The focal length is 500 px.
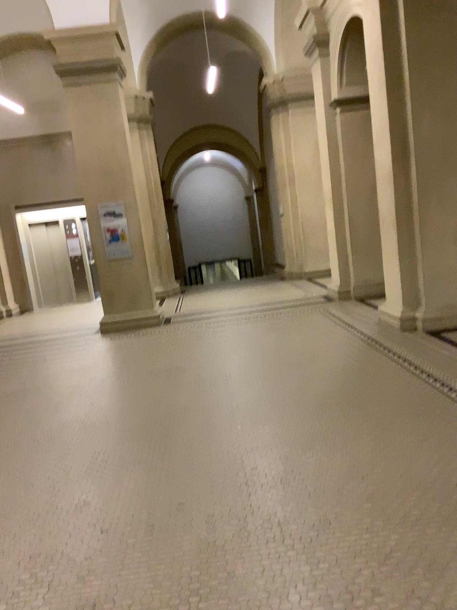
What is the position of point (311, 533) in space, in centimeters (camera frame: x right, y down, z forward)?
(39, 108, 231)

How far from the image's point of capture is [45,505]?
2883mm

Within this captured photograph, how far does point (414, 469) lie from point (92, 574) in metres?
1.71

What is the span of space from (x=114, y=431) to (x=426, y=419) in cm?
223

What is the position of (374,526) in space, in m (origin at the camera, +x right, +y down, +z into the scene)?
(0.67, 1.04, 2.31)

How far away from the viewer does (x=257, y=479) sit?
2859 millimetres

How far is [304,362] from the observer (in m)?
4.83

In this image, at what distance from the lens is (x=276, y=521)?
2439 mm

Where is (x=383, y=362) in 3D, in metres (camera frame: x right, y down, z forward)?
(1.40, 0.57, 4.52)

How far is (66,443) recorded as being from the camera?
371 cm

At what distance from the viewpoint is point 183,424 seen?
149 inches

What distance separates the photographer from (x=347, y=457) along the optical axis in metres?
2.95

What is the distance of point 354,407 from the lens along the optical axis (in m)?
3.64

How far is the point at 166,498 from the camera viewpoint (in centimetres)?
278

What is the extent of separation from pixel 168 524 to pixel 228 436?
39.7 inches

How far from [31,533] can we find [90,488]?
442 mm
